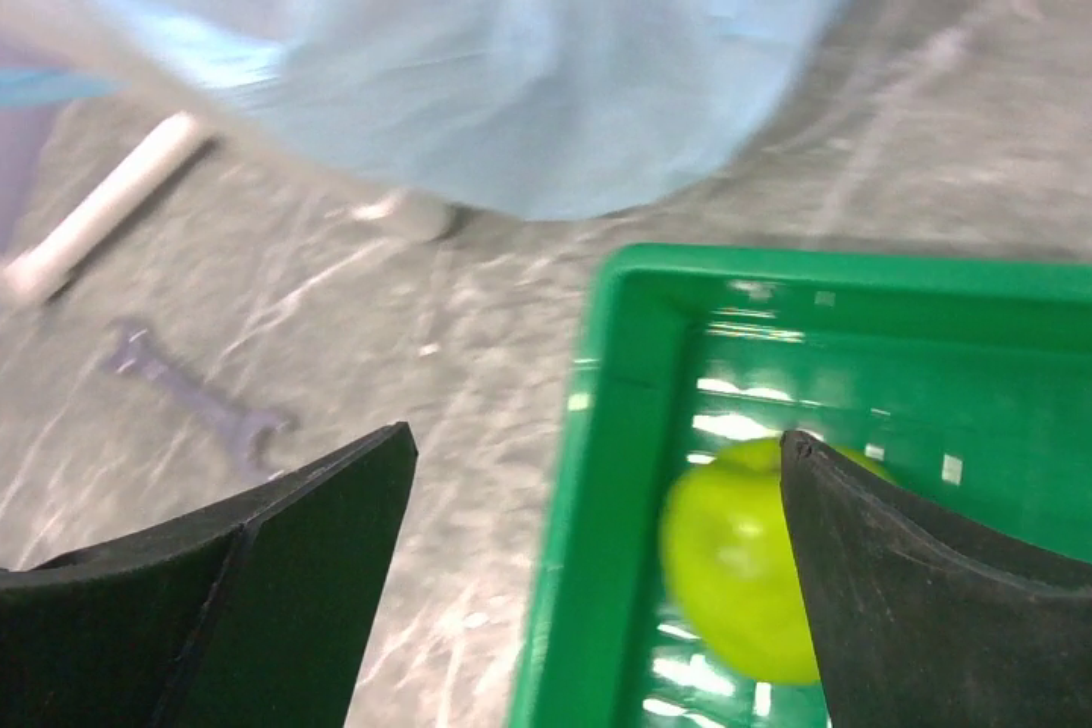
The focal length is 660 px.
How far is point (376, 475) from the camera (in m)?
0.12
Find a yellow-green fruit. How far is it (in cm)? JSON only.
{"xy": [724, 530], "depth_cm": 20.4}
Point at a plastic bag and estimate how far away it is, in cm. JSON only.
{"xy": [545, 109], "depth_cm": 23.5}
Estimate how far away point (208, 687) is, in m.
0.07
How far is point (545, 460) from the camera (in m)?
0.32
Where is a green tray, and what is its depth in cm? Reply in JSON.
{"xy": [1036, 385], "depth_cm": 23.5}
